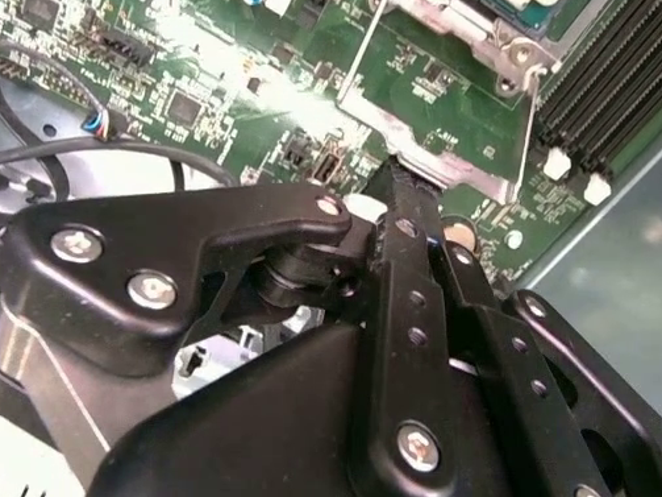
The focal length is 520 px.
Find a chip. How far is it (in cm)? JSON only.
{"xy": [41, 11], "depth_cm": 18.4}
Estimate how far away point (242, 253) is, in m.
0.10
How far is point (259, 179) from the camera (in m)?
0.22
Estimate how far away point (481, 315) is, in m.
0.10
